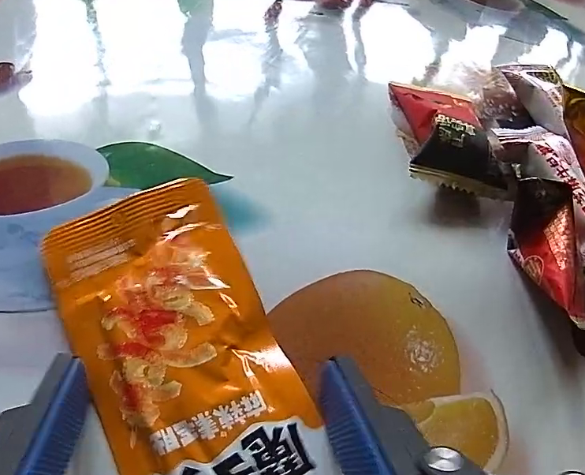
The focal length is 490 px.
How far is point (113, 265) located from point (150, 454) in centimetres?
5.2

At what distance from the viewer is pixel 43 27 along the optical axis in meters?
0.190

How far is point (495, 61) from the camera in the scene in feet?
0.736

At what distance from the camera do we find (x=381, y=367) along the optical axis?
0.130 m

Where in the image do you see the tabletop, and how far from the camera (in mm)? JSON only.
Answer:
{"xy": [203, 28], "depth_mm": 199}

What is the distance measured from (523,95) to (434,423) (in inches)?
6.00

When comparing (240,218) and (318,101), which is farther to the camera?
(318,101)

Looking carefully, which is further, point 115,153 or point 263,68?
point 263,68

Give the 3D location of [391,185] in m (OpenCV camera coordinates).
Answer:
(0.035, -0.018, 0.166)

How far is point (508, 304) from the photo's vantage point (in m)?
0.148

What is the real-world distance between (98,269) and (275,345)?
5.3 cm

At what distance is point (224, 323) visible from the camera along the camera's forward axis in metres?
0.122

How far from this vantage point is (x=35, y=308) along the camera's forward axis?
0.122 meters

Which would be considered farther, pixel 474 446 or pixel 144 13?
pixel 144 13

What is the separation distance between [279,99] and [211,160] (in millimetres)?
41

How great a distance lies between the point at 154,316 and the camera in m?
0.120

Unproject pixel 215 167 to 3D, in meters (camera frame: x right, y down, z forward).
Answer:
(-0.025, -0.023, 0.158)

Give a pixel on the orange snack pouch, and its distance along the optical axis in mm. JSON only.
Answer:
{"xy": [184, 399], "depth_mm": 111}

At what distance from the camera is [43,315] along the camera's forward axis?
0.122 metres
